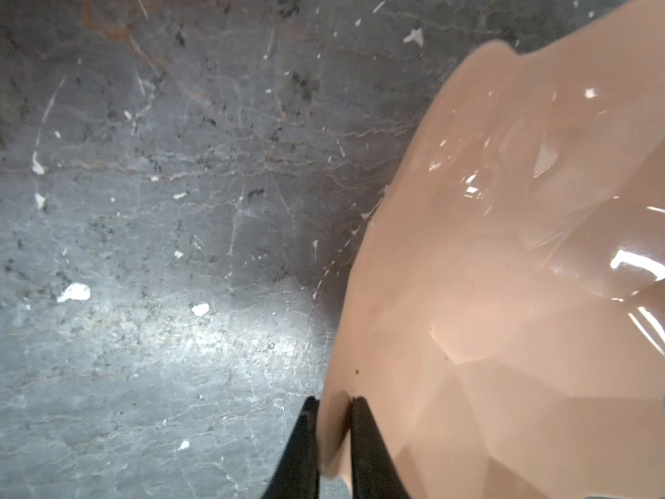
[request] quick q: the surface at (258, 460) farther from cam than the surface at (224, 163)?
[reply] Yes.
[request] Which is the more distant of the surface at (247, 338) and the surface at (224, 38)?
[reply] The surface at (247, 338).
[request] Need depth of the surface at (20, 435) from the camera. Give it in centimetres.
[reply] 13 cm.
